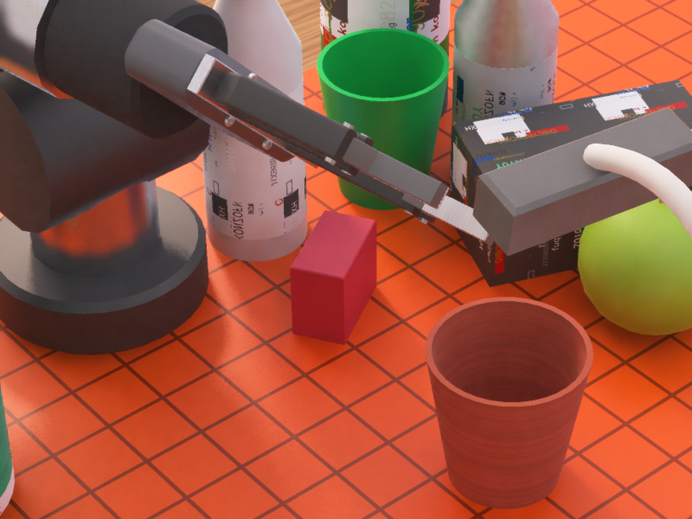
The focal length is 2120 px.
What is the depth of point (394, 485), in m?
1.027
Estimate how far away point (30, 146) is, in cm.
102.4
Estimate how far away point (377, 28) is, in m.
1.199
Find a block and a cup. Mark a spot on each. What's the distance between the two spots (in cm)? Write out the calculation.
Block: at (334, 277), depth ≈ 108.3 cm
Cup: at (386, 75), depth ≈ 121.1 cm
Offset across the image ≈ 11.7 cm
Depth offset = 121.1 - 108.3 = 12.8 cm
Total distance = √(offset across the image² + depth offset²) = √(11.7² + 12.8²) = 17.3 cm
